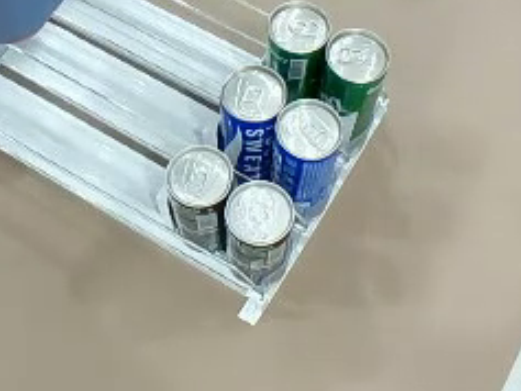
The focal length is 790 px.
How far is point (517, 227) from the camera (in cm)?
70.9
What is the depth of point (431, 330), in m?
0.677
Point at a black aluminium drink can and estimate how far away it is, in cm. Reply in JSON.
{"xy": [198, 174], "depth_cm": 60.1}
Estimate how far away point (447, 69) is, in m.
0.773
